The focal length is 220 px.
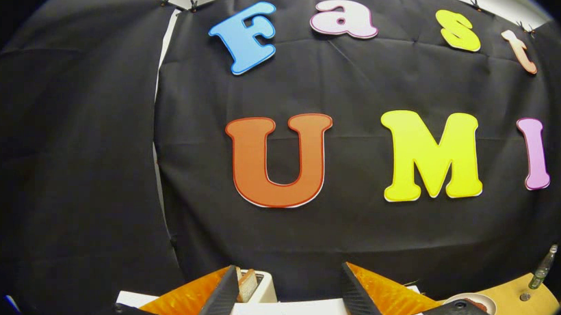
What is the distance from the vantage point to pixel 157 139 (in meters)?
0.655

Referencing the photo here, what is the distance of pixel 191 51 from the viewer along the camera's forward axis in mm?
679

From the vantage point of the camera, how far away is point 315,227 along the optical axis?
56.6 centimetres

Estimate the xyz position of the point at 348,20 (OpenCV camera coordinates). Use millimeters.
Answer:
(205, -514, 554)

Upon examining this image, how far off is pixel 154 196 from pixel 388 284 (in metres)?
0.712

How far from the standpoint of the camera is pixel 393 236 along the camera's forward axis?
1.710ft

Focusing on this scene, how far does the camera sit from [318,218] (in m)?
0.566

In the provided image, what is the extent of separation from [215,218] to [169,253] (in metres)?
0.250

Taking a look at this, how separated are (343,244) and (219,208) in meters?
0.380

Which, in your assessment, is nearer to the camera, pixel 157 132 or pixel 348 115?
pixel 348 115

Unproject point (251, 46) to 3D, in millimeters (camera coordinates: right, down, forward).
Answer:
(-101, -418, 636)

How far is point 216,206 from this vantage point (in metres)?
0.624

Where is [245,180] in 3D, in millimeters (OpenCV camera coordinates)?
(-101, 74, 615)

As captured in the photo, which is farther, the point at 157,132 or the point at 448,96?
the point at 157,132

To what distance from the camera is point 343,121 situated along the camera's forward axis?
22.38 inches

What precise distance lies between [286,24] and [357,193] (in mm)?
654

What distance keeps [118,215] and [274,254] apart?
499 mm

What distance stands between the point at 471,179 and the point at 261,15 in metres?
0.933

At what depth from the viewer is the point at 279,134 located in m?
0.609

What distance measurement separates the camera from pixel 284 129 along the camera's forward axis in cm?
60.7

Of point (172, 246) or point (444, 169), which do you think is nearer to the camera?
point (444, 169)
